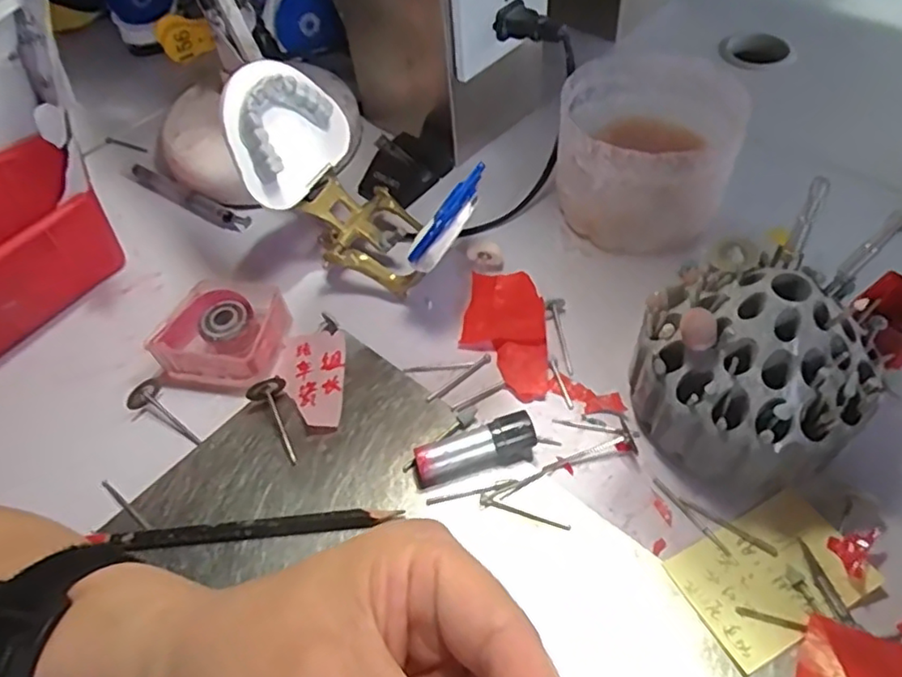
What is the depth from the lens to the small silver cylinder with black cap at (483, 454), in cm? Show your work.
Opposite edges: (414, 466), (535, 432)
Real size parallel to the image plane ≈ 6.1 cm
Size in the image = sqrt((535 - 414)^2 + (466 - 432)^2) = 126 px
Focal length ≈ 630 px
Depth = focal length * real size / size in the image = 630 * 6.1 / 126 = 30.5 cm
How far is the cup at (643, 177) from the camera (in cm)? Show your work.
Opposite edges: (653, 52), (653, 253)
Real size parallel to the image plane ≈ 12.4 cm
Size in the image = 253 - 52 = 201 px
Depth = focal length * real size / size in the image = 630 * 12.4 / 201 = 38.9 cm
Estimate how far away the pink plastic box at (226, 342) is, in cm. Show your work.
Opposite edges: (150, 337), (286, 337)
Real size parallel to the image plane ≈ 7.7 cm
Size in the image = 286 - 150 = 136 px
Depth = focal length * real size / size in the image = 630 * 7.7 / 136 = 35.7 cm
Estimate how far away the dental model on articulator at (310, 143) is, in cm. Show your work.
Opposite edges: (220, 97), (466, 223)
Real size parallel to the image plane ≈ 15.5 cm
Size in the image = sqrt((466 - 220)^2 + (223 - 97)^2) = 276 px
Depth = focal length * real size / size in the image = 630 * 15.5 / 276 = 35.4 cm
